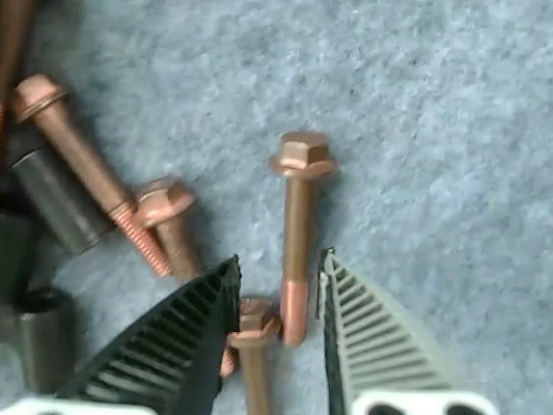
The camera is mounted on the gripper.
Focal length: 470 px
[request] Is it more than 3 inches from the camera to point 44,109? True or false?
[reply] true
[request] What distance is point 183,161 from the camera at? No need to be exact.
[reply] around 6 inches
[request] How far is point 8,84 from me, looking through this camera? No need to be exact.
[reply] around 6 inches
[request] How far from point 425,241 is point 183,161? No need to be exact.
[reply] around 3 inches
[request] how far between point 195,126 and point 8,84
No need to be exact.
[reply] around 2 inches
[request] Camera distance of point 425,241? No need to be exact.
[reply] around 6 inches
